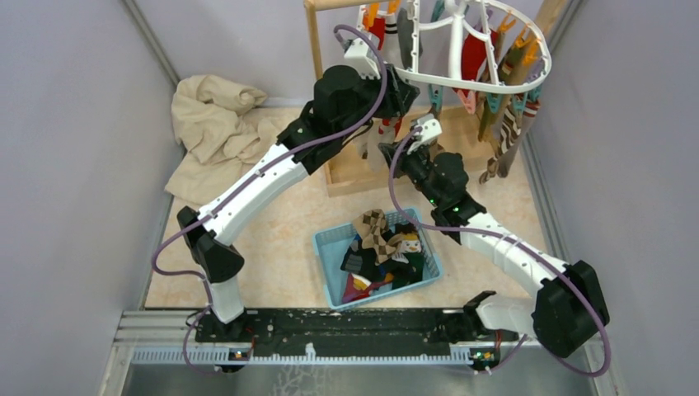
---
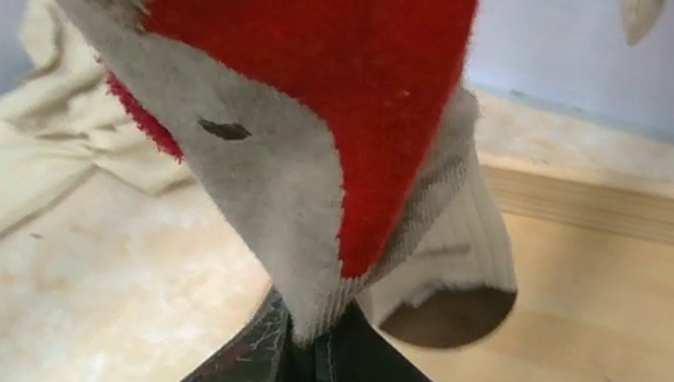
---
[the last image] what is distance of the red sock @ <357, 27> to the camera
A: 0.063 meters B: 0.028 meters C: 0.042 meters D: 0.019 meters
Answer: A: 0.063 meters
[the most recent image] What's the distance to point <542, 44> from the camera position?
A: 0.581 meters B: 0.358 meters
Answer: A: 0.581 meters
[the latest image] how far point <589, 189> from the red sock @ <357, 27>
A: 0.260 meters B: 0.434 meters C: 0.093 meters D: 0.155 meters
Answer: B: 0.434 meters
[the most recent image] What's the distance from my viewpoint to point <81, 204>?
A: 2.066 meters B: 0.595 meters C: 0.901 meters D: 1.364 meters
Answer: B: 0.595 meters
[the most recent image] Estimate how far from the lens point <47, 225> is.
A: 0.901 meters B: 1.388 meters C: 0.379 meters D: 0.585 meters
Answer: D: 0.585 meters
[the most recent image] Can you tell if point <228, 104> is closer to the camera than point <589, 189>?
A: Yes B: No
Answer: A: Yes
